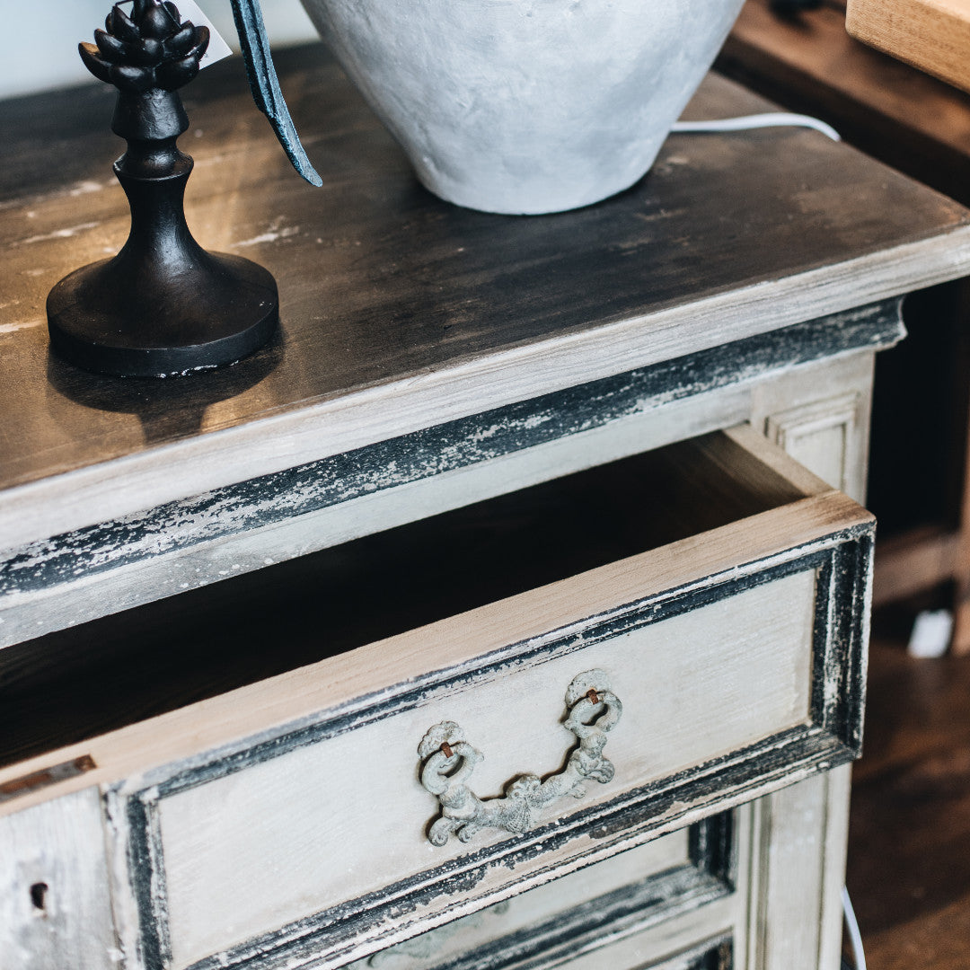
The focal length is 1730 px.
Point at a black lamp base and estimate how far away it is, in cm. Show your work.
Pixel: (162, 316)
Edges: (48, 326), (278, 306)
Size in pixels = √((278 - 48)² + (326 - 306)²) = 231 px
Real size ≈ 11.4 cm
Depth = focal length × real size / size in pixels = 1730 × 11.4 / 231 = 85.4 cm
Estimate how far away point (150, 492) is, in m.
0.797
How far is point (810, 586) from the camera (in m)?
0.881
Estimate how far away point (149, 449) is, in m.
0.799
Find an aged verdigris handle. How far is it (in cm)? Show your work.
Pixel: (523, 789)
Edges: (427, 833), (621, 711)
Size in pixels = √((621 - 427)² + (833 - 711)²) = 229 px
Real size ≈ 11.3 cm
Depth = focal length × real size / size in pixels = 1730 × 11.3 / 229 = 85.4 cm
